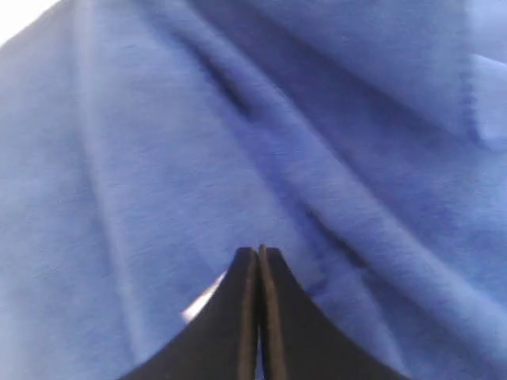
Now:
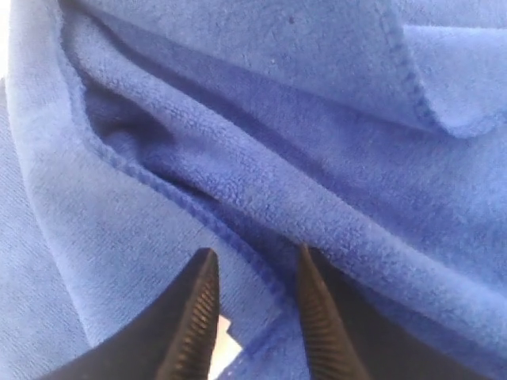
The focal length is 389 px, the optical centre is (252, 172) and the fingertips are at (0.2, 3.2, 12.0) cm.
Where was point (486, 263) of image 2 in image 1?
[473, 265]
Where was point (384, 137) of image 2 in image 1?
[410, 138]
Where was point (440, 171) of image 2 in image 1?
[450, 179]
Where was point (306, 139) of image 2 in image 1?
[342, 127]
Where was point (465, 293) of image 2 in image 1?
[455, 288]
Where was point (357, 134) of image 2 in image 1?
[388, 130]
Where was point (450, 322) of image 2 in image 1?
[439, 311]
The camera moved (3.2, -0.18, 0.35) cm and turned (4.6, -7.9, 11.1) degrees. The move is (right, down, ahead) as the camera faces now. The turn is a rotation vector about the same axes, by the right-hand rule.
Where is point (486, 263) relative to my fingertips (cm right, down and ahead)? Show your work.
Match in image 1: (473, 265)
Lens distortion: small
Without the rotation = (473, 265) rotated by (-4.6, 7.9, -11.1) degrees = (575, 254)
Shift in x = 575 - 486 = 89 px
Pixels from centre = 575 - 252 = 323 px
Depth = (focal length × move right - pixels from centre × move ahead) / shift = (389 × 3.2 - 323 × 0.35) / 89 = (1244.8 - 113.05) / 89 = 1131.75 / 89 = 12.7 cm
Right of the camera ≈ 7.5 cm
Down from the camera ≈ 2.9 cm
Offset = (right, down, depth) - fingertips = (7.5, 2.9, 12.7) - (0.2, 3.2, 12.0) = (7.3, -0.3, 0.7) cm
Between the fingers? no
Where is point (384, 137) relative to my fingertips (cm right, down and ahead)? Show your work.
Match in image 1: (410, 138)
Lens distortion: small
Without the rotation = (410, 138) rotated by (-4.6, 7.9, -11.1) degrees = (468, 131)
Shift in x = 468 - 384 = 84 px
Pixels from centre = 468 - 252 = 216 px
Depth = (focal length × move right - pixels from centre × move ahead) / shift = (389 × 3.2 - 216 × 0.35) / 84 = (1244.8 - 75.6) / 84 = 1169.2 / 84 = 13.9 cm
Right of the camera = (x - centre x) × depth / focal length = (384 - 252) × 13.9 / 389 = 4.7 cm
Down from the camera = (y - centre y) × depth / focal length = (137 - 172) × 13.9 / 389 = -1.3 cm
Offset = (right, down, depth) - fingertips = (4.7, -1.3, 13.9) - (0.2, 3.2, 12.0) = (4.5, -4.5, 1.9) cm
Between the fingers? no
